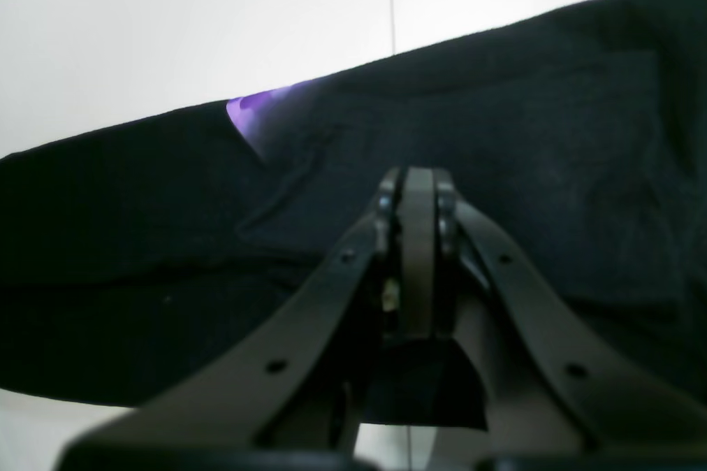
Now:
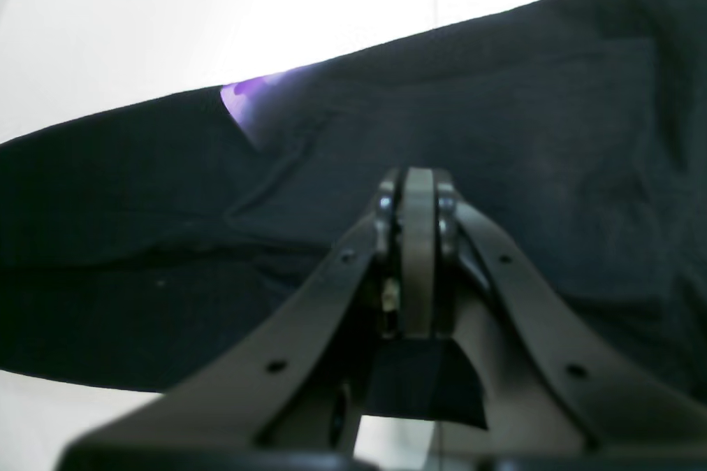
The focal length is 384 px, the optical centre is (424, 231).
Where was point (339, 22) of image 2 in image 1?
[305, 48]
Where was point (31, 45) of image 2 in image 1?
[7, 76]
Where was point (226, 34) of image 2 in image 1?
[197, 62]
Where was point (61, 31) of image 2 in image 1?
[36, 62]
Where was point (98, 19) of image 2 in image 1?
[73, 49]
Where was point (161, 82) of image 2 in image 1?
[135, 109]
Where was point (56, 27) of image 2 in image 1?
[31, 58]
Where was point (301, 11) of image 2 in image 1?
[268, 38]
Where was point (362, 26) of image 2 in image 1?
[326, 52]
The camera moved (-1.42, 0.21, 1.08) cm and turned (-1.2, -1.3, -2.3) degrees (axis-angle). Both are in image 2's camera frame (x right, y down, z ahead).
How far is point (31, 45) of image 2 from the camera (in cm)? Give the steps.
Match in image 1: (7, 76)
Lens distortion: too large to triangulate
Estimated depth ≈ 30.9 cm
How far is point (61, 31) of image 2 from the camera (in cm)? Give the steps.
Match in image 1: (36, 62)
Lens distortion: too large to triangulate
Estimated depth ≈ 30.0 cm
